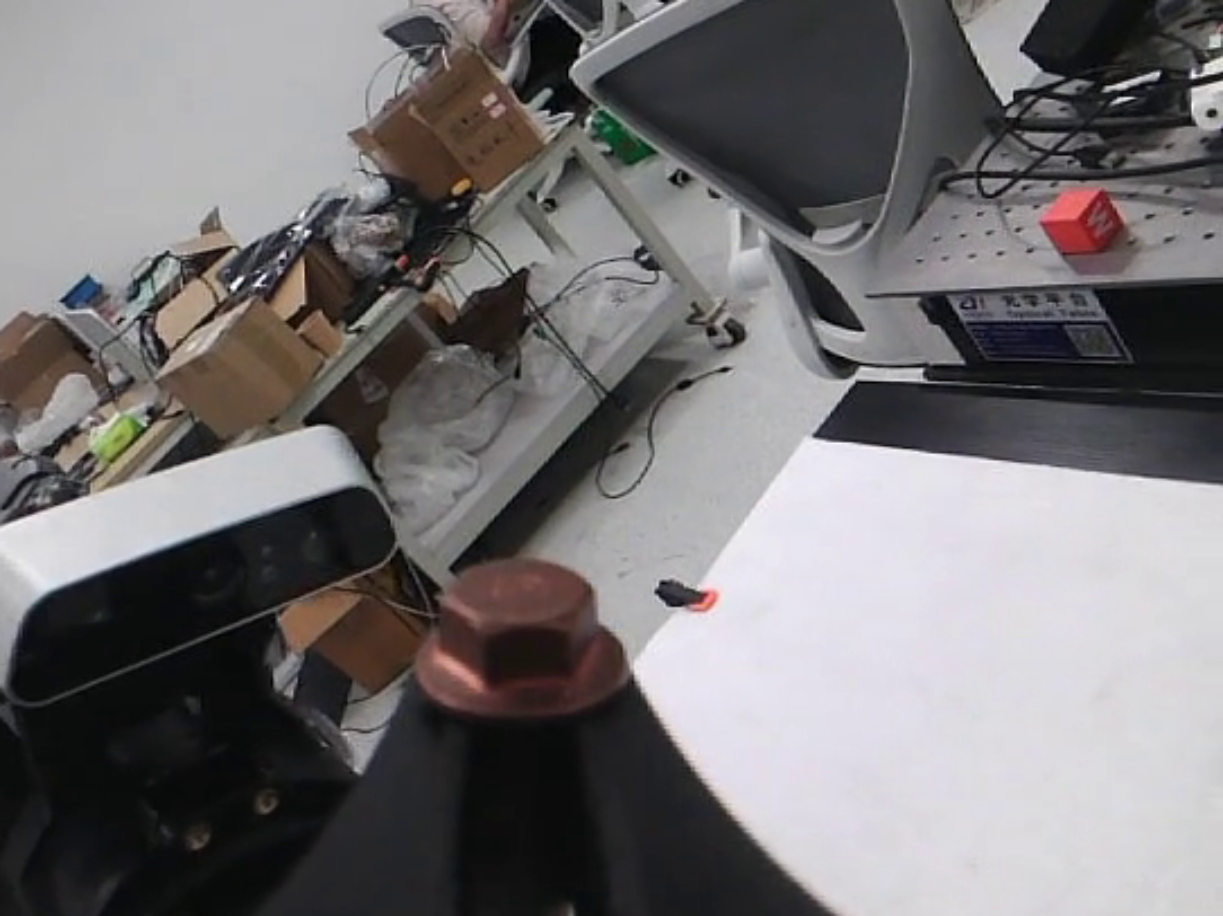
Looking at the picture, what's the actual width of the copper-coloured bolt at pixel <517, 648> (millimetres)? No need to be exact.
18mm

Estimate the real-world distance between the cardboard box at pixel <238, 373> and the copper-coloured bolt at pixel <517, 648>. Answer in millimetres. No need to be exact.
2190mm

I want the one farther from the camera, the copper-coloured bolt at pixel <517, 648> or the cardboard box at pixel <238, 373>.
the cardboard box

